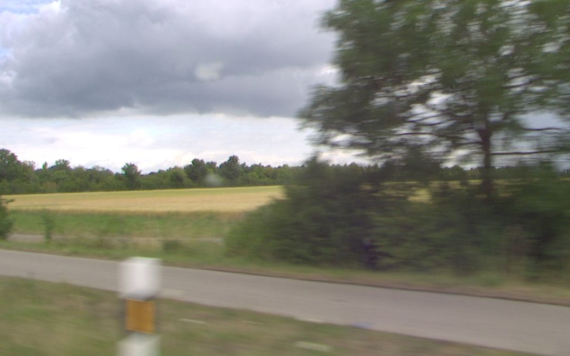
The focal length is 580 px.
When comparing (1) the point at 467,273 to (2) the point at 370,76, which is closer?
(2) the point at 370,76

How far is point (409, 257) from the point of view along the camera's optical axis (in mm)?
9945

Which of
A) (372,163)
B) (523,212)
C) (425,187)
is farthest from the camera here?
(425,187)

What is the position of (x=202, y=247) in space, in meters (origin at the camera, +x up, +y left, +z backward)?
(-1.50, 1.83, -13.22)

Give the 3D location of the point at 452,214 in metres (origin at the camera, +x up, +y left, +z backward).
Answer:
(-0.62, -2.96, -9.89)

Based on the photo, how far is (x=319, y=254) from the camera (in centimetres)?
1141

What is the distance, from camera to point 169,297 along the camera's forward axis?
7.99 m

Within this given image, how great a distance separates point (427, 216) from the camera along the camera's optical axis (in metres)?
10.2

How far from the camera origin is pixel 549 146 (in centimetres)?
1077

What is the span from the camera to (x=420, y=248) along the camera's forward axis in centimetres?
994

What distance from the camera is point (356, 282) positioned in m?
9.04

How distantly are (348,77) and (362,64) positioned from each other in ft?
4.36

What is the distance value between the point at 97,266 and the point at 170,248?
229 centimetres

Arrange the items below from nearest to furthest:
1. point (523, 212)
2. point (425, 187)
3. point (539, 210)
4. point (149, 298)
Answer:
point (149, 298) → point (539, 210) → point (523, 212) → point (425, 187)

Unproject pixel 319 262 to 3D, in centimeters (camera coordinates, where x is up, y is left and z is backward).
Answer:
(-164, -71, -1154)

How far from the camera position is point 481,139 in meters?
11.2

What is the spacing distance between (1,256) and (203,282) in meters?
6.43

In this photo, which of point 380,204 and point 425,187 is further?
point 425,187

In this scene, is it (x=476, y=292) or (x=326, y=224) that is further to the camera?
(x=326, y=224)

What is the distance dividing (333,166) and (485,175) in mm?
2984

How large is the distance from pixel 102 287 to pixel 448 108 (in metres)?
7.27

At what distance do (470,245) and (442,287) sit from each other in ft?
6.70

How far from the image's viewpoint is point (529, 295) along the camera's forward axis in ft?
24.4
